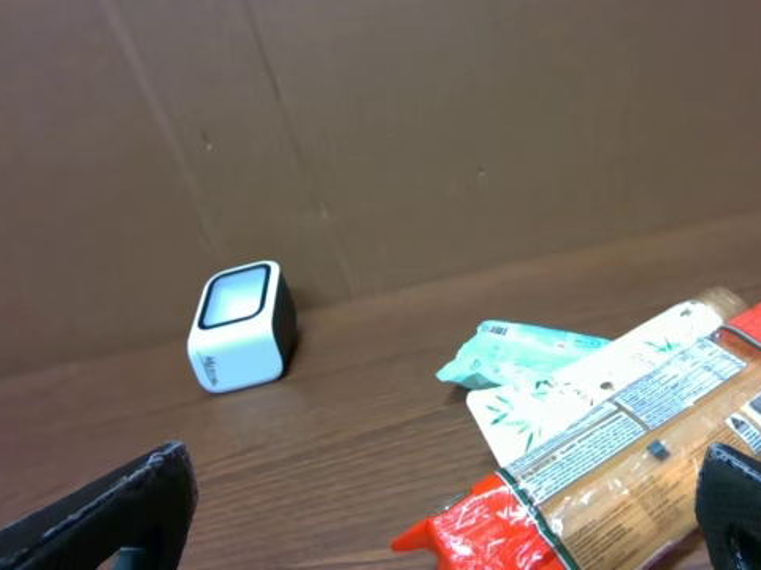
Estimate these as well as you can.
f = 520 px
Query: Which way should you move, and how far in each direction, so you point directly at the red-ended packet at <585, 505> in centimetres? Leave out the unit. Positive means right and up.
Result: +6.7, -13.0
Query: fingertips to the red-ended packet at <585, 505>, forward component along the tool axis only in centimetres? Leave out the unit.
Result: 10.9
